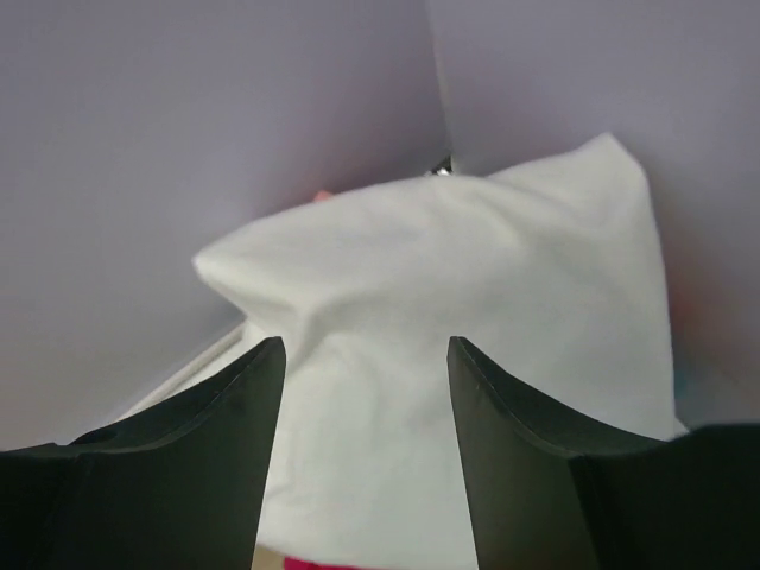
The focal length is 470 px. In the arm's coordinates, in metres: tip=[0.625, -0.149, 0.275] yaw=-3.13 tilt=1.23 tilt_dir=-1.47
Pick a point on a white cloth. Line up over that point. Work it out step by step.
White cloth: at (531, 260)
Where the gripper would land: (423, 394)
Error right in the picture ≈ 0.064 m
Error up in the picture ≈ 0.063 m
Picture right, in the arm's axes = (cos(yaw), sin(yaw)) = (cos(-3.13), sin(-3.13)) = (-1.000, -0.012)
Picture up, in the arm's axes = (-sin(yaw), cos(yaw)) = (0.012, -1.000)
Move = error right × picture right + error up × picture up = 0.064 × (-1.000, -0.012) + 0.063 × (0.012, -1.000) = (-0.063, -0.064) m
Goal = tip + move = (0.625, -0.149) + (-0.063, -0.064) = (0.562, -0.213) m
Length of the move = √((-0.063)² + (-0.064)²) = 0.090 m
Lined up already (within 0.02 m)? 0.090 ≥ 0.02, so no
